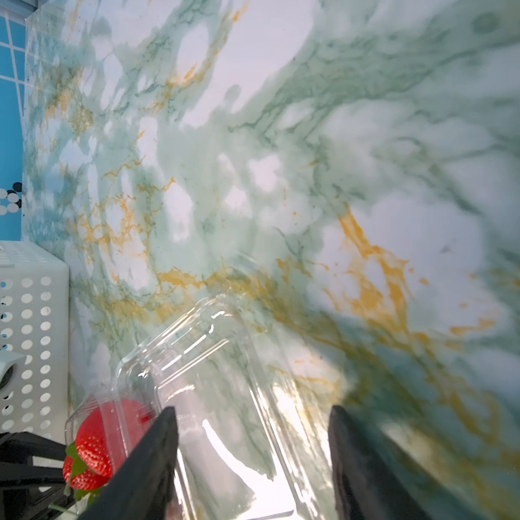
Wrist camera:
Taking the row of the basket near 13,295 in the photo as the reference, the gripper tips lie below it.
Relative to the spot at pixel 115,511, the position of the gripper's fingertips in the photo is higher.
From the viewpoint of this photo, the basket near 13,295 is 27.1 cm away.
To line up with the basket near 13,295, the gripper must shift left.
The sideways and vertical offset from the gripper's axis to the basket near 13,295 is 21.7 cm to the left and 6.3 cm down.
